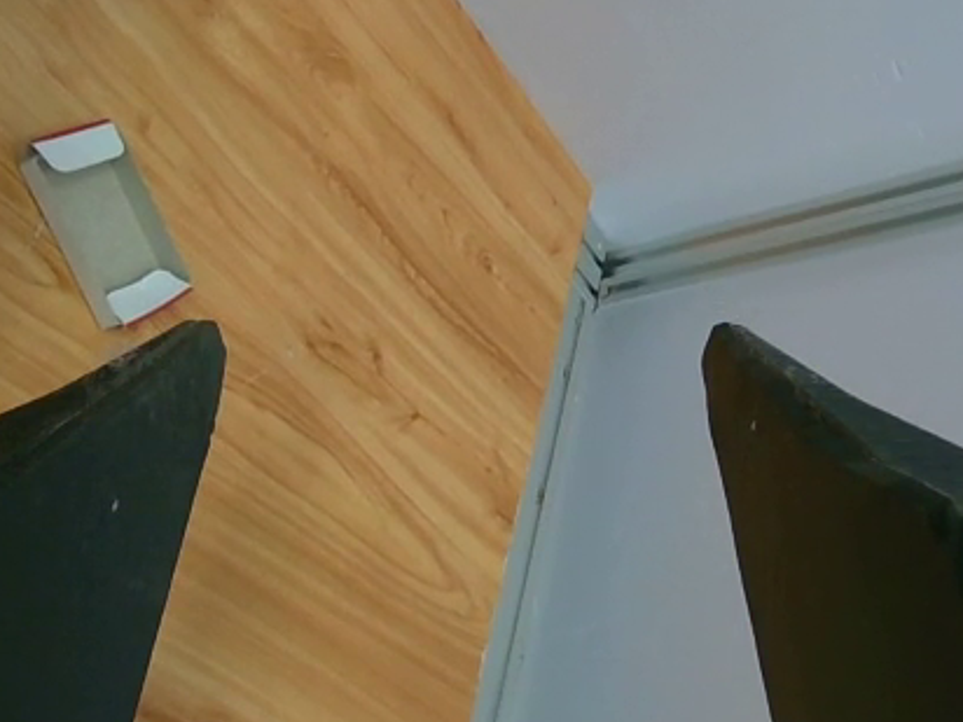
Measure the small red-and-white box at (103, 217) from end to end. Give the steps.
Real size ≈ 7.3 cm
Endpoints: (62, 137), (151, 311)
Apparent size = √((151 − 62)² + (311 − 137)²) = 195 px
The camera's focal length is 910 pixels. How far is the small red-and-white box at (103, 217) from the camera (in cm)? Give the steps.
Depth = focal length × real size / apparent size = 910 × 7.3 / 195 = 34.1 cm
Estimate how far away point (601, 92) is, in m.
0.643
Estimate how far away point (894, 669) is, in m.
0.081
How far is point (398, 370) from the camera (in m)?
0.474
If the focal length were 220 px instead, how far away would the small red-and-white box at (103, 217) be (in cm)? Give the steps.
Depth = focal length × real size / apparent size = 220 × 7.3 / 195 = 8.2 cm
